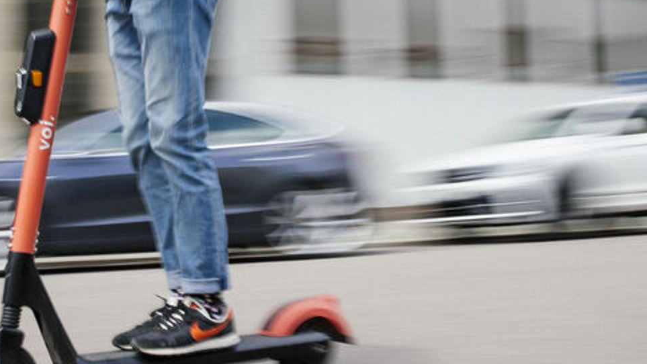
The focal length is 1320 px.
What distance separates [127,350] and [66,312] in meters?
2.58

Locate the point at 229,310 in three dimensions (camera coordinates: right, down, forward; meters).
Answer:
(-0.27, 0.37, 3.81)

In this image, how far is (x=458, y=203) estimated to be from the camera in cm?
1392

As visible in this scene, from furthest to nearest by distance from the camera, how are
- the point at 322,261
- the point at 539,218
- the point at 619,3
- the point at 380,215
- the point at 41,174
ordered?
the point at 619,3, the point at 380,215, the point at 539,218, the point at 322,261, the point at 41,174

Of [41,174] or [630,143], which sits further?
[630,143]

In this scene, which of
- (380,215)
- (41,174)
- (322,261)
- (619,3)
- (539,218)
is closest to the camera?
(41,174)

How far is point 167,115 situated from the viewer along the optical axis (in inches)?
145

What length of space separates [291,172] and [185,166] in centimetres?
729

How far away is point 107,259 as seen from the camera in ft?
37.4

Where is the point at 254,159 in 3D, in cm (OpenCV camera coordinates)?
(-57, -19, 1093)

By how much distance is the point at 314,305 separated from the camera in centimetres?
401

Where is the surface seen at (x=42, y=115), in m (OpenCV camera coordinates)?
(-0.76, -0.18, 3.55)

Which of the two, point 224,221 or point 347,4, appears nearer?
point 224,221

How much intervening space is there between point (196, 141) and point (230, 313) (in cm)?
51

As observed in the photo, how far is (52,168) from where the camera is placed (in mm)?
9935

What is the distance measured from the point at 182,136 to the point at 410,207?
10.7 meters

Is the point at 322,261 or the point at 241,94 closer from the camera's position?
the point at 322,261

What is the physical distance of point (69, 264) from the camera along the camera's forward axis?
10.7 metres

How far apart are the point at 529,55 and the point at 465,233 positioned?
9528mm

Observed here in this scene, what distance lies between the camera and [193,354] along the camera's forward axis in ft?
12.0

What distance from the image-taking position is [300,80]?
19.8 metres

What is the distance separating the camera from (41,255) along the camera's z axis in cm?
1016

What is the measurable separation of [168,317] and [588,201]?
35.7 ft
